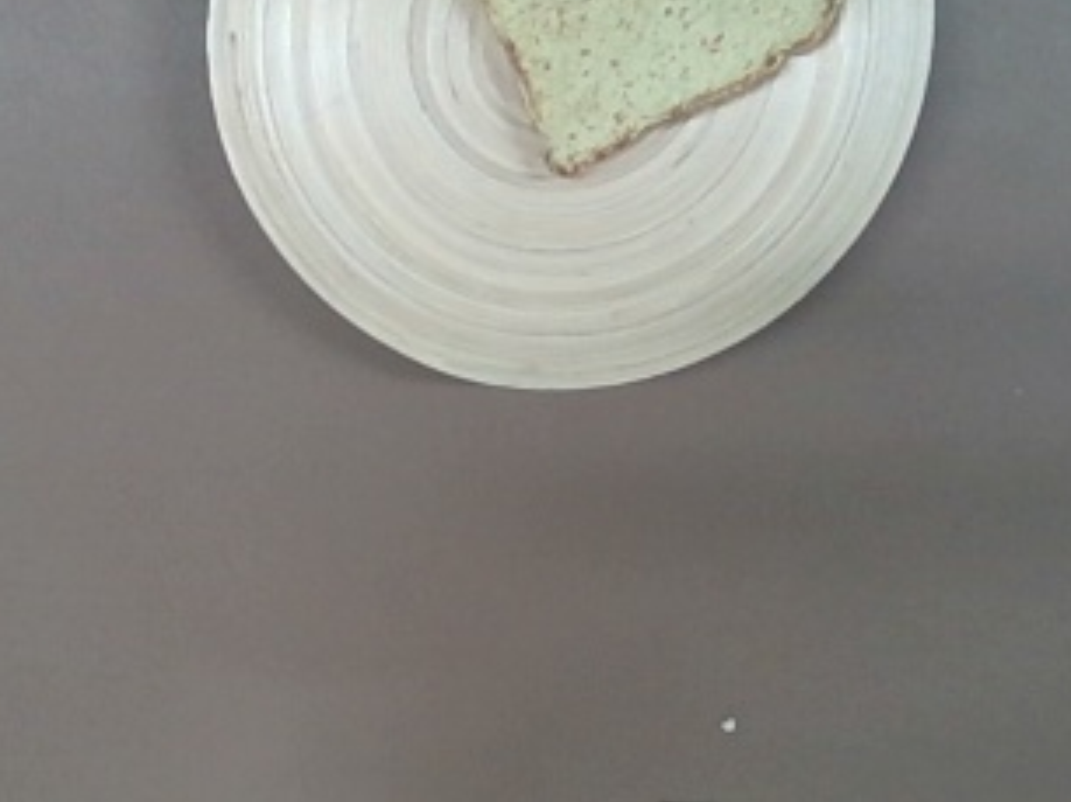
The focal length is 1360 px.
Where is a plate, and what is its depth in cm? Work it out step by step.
Pixel: (379, 145)
Edges: (211, 21), (932, 21)
Apparent size = 932 − 211 = 721 px
Physical size ≈ 30.4 cm
Distance from the camera = focal length × physical size ÷ apparent size = 1360 × 30.4 ÷ 721 = 57.3 cm
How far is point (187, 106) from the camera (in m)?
0.628
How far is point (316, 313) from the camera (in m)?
0.643
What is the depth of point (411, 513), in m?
0.656
